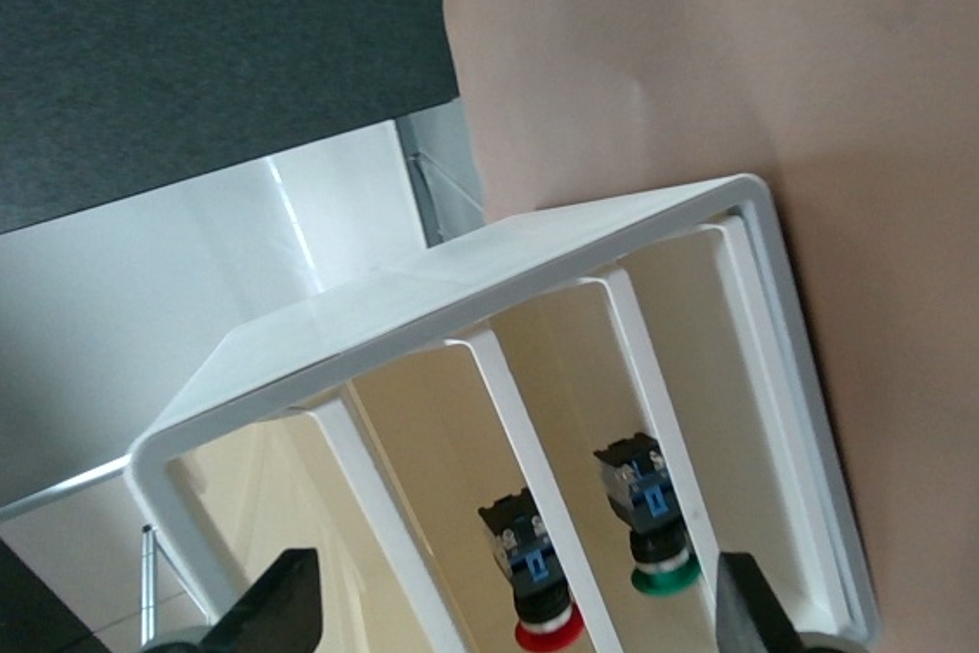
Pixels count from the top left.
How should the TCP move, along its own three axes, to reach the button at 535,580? Left 0.3 cm, down 8.0 cm, forward 17.5 cm
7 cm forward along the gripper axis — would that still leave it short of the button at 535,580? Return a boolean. True
